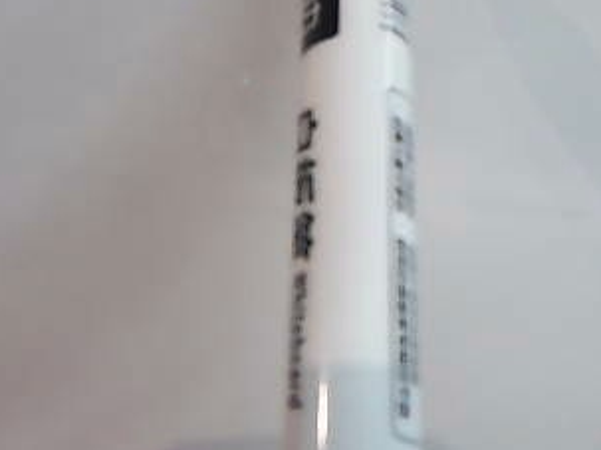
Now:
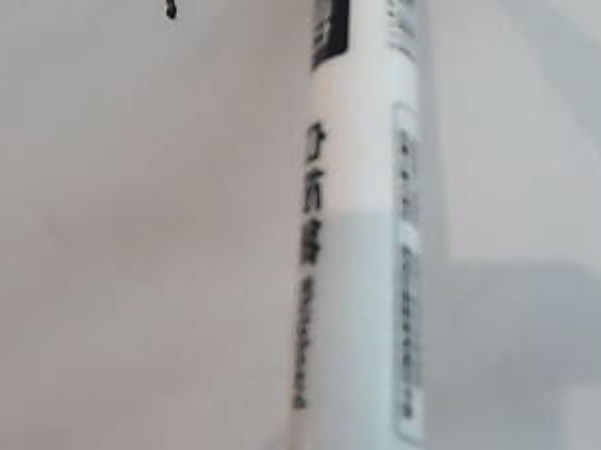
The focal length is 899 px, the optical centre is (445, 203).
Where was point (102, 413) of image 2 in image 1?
out of view
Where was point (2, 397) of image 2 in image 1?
out of view
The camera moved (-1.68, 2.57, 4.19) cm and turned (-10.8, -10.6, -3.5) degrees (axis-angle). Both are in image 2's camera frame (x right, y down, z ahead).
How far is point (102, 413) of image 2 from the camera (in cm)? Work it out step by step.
Match in image 1: out of view, so can't triangulate
Depth ≈ 31.8 cm
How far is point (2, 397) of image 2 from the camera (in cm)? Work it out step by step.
Match in image 1: out of view, so can't triangulate
Depth ≈ 34.0 cm
